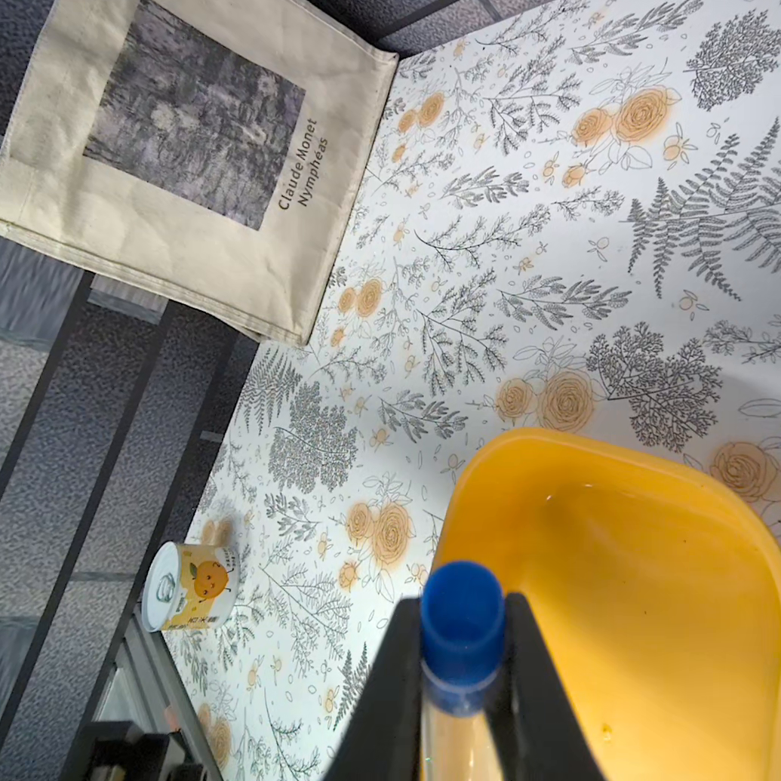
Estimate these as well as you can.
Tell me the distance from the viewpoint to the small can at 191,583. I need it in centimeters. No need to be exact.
48
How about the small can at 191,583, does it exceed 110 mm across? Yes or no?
no
